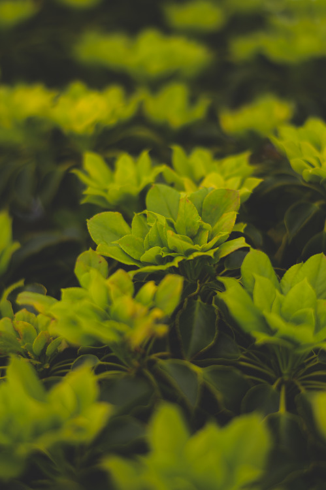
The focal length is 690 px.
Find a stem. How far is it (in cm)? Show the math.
Position in the image: (257, 368)
Edge pixels: (238, 361), (274, 375)
Span in the image = sqrt((274 - 238)**2 + (375 - 361)**2) = 39 px
True span ~ 2.5 cm
Depth = focal length * true span / span in the image = 690 * 2.5 / 39 = 44.2 cm
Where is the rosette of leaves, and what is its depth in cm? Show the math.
Position in the image: (108, 306)
Edge pixels: (18, 302), (175, 308)
Span in the image = sqrt((175 - 18)**2 + (308 - 302)**2) = 157 px
True span ~ 9.5 cm
Depth = focal length * true span / span in the image = 690 * 9.5 / 157 = 41.8 cm
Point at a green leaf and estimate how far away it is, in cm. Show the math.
Position in the image: (196, 326)
Edge pixels: (191, 358), (200, 300)
Span in the image = sqrt((200 - 191)**2 + (358 - 300)**2) = 59 px
True span ~ 3.8 cm
Depth = focal length * true span / span in the image = 690 * 3.8 / 59 = 44.4 cm
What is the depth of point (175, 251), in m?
0.453
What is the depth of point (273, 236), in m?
0.538
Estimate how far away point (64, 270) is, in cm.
55.4
